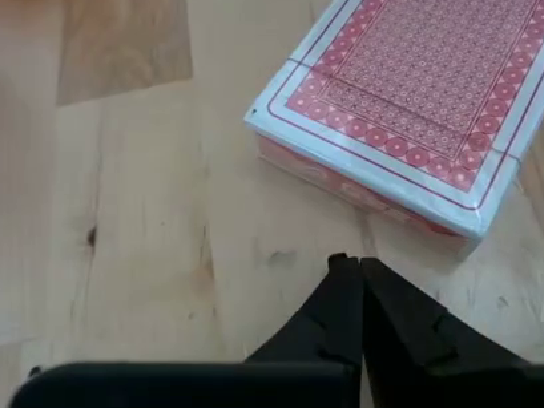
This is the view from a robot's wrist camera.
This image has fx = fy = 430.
Q: Say which is more distant from the camera: pixel (95, 310) or pixel (148, 117). Return JSON.
A: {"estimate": "pixel (148, 117)"}
Q: How far do you reckon pixel (84, 166) is from pixel (48, 96)? (in m) Return JSON.
A: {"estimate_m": 0.032}
Q: I'm trying to figure out if pixel (48, 96) or pixel (343, 279) is closer to the camera. Which? Return JSON.
A: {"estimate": "pixel (343, 279)"}
Q: Find the depth of pixel (84, 166). (in m) Return JSON.
A: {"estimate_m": 0.135}
Q: Checking: how far is pixel (471, 295) from my camera right now? (in m) Return JSON.
A: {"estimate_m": 0.102}
Q: In this image, is pixel (240, 340) over 0.3 m away from the camera? Return JSON.
A: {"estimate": false}
Q: Straight-line distance, pixel (95, 310) to pixel (148, 117)? (in m) Return JSON.
A: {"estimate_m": 0.058}
